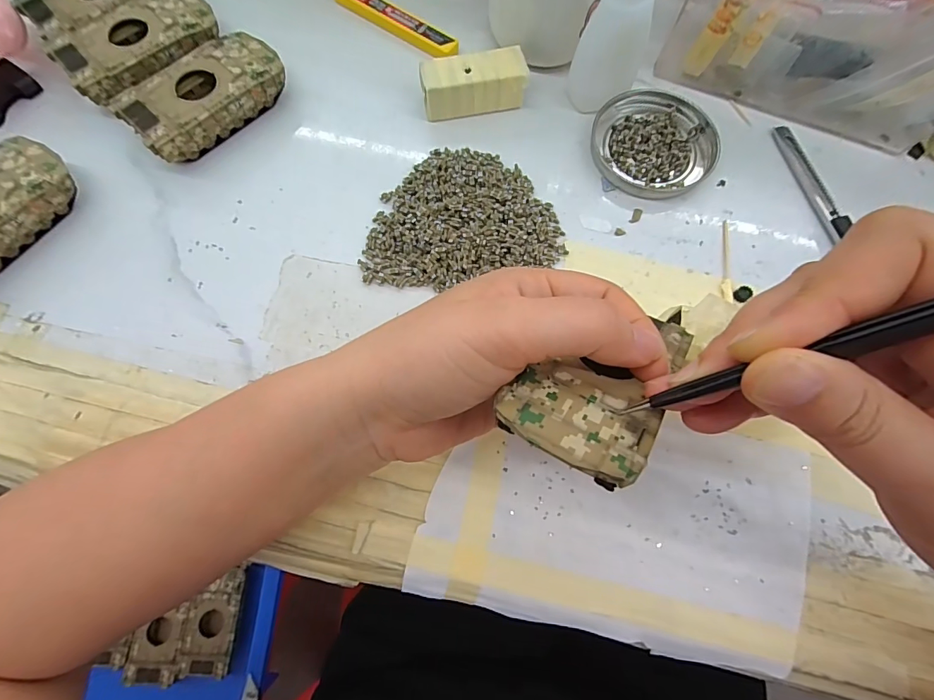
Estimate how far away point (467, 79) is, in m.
0.266
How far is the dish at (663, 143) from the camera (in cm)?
27.9
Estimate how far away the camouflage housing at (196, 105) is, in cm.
27.2
